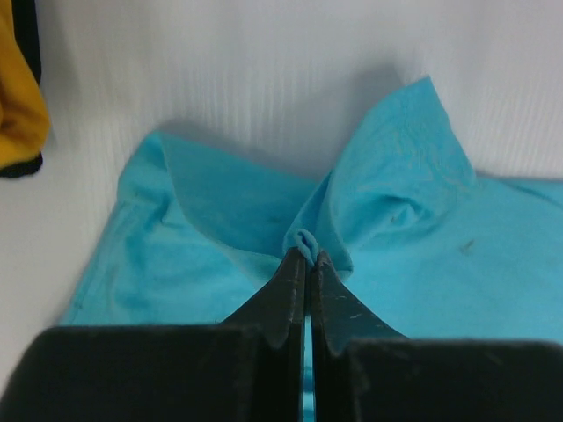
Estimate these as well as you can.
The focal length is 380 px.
Input: Depth reading at the black t-shirt at (x=27, y=36) (cm)?
Output: Roughly 17.8 centimeters.
Input: Depth reading at point (x=69, y=198) (cm)?
Output: Roughly 21.5 centimeters.
Input: Depth reading at point (x=469, y=68) (cm)?
Output: Roughly 19.7 centimeters.
Input: Depth reading at point (x=122, y=143) (cm)?
Output: Roughly 20.5 centimeters.
Input: Depth reading at point (x=137, y=309) (cm)?
Output: Roughly 23.8 centimeters.
Input: Depth reading at point (x=196, y=278) (cm)?
Output: Roughly 23.3 centimeters.
